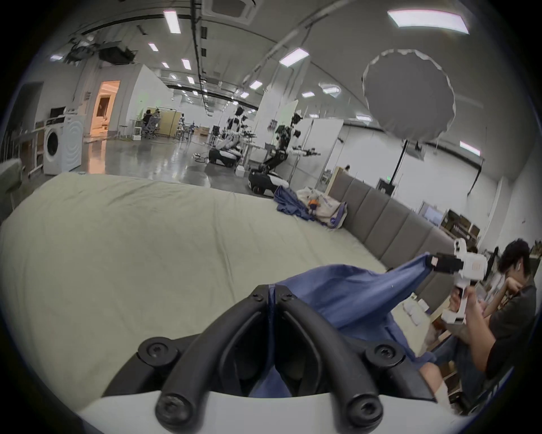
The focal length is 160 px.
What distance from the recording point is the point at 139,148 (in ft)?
10.605

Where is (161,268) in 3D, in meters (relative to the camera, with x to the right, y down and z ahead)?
(-0.265, 0.124, 0.316)

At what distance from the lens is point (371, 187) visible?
90.2 centimetres

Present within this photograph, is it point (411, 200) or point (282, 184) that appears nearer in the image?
point (282, 184)

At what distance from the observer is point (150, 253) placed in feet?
1.103

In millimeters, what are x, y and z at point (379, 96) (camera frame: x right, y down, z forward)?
(907, -1012, 879)

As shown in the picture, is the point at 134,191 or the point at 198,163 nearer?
the point at 134,191

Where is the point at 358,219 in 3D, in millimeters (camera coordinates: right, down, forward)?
(577, 15, 967)

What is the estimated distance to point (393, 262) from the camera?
0.716m

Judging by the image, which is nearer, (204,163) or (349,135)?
(204,163)

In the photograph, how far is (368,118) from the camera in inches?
244.98

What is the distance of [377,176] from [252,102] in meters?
7.227

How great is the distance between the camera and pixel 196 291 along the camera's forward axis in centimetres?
31.0

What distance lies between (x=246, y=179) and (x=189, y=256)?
3183 mm

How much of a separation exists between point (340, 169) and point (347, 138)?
9129mm

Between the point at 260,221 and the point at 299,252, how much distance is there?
0.229 metres

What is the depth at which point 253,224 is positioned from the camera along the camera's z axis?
68.5 centimetres

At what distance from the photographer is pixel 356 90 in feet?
17.057

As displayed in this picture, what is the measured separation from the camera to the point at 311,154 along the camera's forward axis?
101.68 inches

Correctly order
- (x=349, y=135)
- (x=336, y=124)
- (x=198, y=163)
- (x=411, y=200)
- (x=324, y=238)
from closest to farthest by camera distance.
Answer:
1. (x=324, y=238)
2. (x=336, y=124)
3. (x=198, y=163)
4. (x=411, y=200)
5. (x=349, y=135)

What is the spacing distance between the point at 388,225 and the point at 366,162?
8.543 meters

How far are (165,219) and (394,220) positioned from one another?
1.109 metres

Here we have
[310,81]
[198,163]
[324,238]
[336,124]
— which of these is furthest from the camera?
[310,81]
